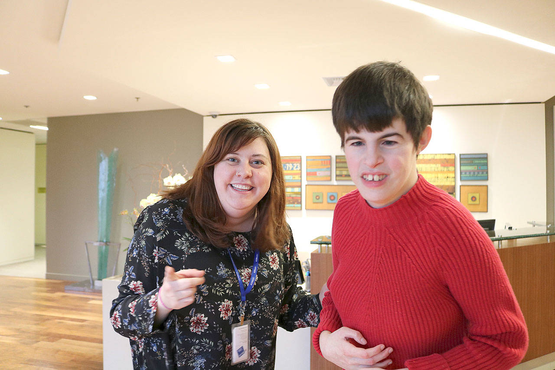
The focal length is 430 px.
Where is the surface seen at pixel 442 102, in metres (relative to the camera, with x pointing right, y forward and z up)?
(2.43, 6.25, 1.21)

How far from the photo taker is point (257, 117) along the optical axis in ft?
23.8

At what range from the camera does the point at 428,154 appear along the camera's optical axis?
6488mm

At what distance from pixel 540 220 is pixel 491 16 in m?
4.06

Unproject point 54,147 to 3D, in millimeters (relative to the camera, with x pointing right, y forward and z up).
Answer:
(-4569, 8727, 774)

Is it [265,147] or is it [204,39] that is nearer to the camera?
[265,147]

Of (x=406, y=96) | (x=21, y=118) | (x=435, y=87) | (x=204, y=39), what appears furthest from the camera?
(x=21, y=118)

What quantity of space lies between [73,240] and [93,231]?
0.53 meters

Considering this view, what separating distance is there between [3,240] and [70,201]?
2760 millimetres

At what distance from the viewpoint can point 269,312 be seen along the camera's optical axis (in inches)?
60.8

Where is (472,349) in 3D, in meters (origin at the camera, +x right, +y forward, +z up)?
(0.39, 0.84, -0.33)

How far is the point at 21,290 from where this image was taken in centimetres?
746

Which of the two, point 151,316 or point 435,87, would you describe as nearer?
point 151,316

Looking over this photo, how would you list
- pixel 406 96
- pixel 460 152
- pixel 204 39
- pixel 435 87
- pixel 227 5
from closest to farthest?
pixel 406 96 → pixel 227 5 → pixel 204 39 → pixel 435 87 → pixel 460 152

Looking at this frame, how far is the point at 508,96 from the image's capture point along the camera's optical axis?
5793 mm

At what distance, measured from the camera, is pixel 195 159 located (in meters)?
7.73

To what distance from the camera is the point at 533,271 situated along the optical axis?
2658 mm

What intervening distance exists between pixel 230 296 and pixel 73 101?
679 centimetres

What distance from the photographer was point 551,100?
19.7 ft

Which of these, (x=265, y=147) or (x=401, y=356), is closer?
(x=401, y=356)

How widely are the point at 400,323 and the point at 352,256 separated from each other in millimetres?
186

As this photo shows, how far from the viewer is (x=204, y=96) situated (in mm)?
6008

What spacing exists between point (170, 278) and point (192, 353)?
36 centimetres
